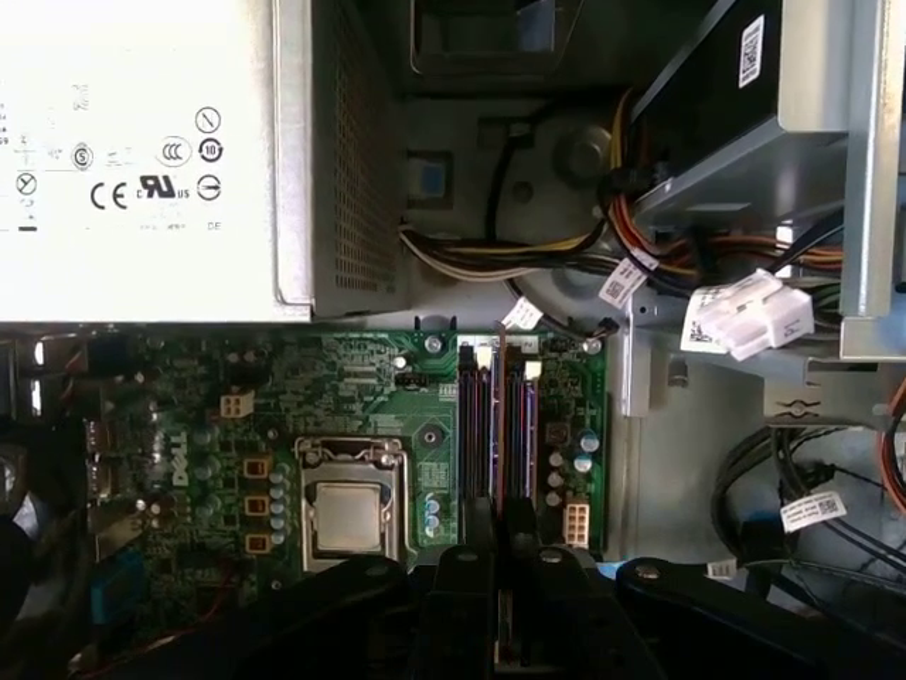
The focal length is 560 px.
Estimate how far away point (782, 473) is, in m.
0.246
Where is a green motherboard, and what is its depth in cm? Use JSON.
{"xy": [221, 435], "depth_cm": 26.6}
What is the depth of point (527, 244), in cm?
26.1
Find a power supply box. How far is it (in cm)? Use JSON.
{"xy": [203, 149], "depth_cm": 11.4}
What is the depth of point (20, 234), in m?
0.117
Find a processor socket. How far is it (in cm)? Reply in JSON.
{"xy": [354, 478], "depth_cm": 26.0}
